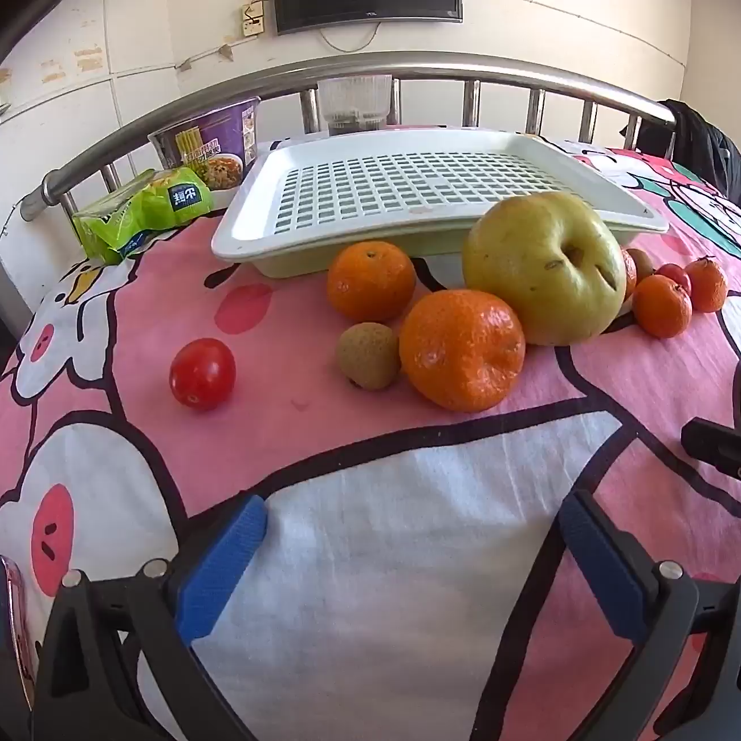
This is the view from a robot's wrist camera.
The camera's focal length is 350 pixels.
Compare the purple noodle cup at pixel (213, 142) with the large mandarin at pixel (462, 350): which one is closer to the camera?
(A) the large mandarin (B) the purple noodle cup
(A) the large mandarin
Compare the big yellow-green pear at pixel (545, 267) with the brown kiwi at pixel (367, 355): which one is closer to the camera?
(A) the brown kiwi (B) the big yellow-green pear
(B) the big yellow-green pear
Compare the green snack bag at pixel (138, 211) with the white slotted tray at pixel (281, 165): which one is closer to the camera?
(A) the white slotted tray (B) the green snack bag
(B) the green snack bag
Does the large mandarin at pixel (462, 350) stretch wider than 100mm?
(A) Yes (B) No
(B) No
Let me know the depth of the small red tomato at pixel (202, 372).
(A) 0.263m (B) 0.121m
(B) 0.121m
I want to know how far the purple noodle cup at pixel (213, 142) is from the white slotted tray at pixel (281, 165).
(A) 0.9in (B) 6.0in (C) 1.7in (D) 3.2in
(D) 3.2in
